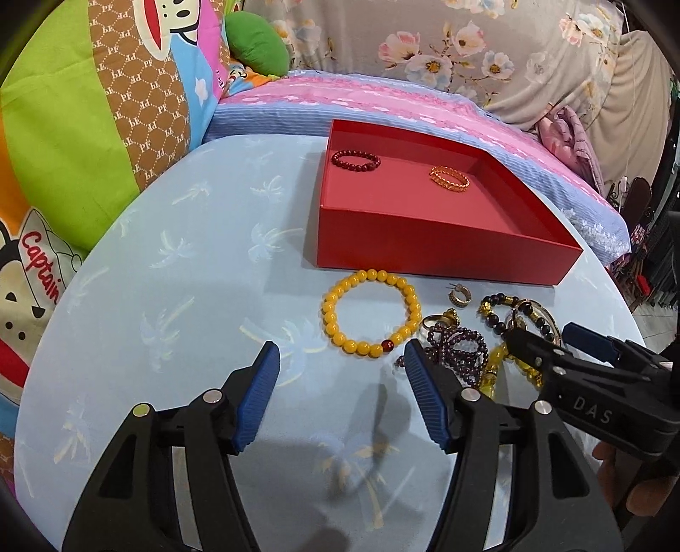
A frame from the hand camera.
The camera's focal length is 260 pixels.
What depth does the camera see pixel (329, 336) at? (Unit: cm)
14.7
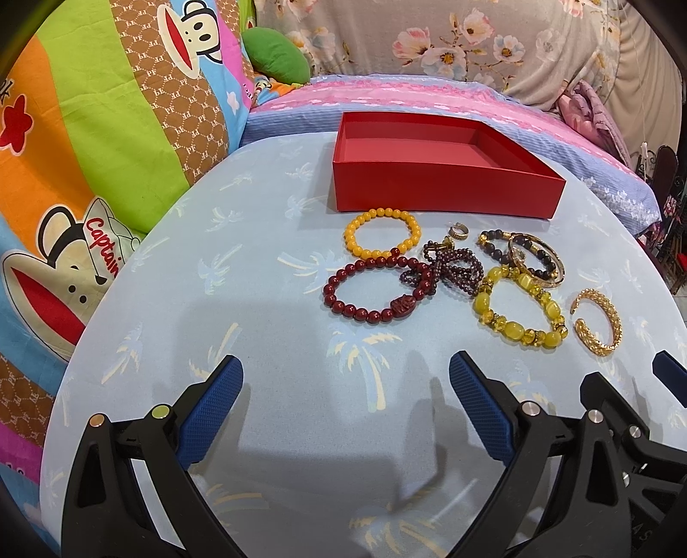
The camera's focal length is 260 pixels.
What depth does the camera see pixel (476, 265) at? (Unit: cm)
17.3
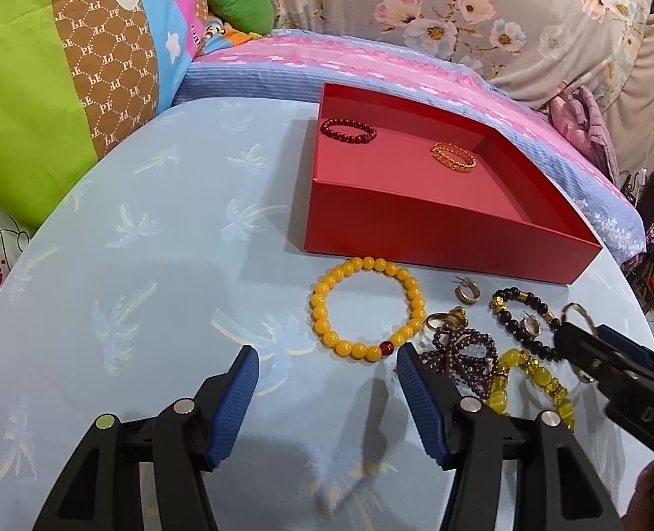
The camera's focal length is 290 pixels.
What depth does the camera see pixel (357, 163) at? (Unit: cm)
25.3
